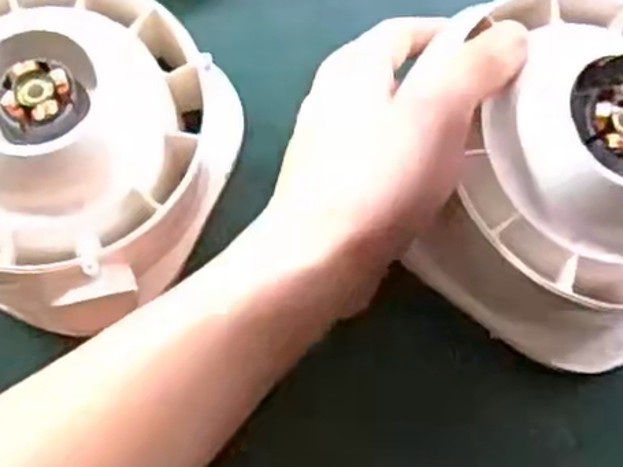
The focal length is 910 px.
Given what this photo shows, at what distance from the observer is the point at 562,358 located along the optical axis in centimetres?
36.9

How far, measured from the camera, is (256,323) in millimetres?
301

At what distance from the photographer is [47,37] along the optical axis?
338mm

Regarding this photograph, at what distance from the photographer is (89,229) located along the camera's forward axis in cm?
34.4

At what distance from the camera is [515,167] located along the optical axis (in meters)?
0.329

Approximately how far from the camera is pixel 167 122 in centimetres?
35.7

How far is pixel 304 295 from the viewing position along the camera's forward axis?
1.005 feet

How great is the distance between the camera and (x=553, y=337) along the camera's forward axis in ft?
1.228

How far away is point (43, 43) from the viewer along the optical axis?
338 mm
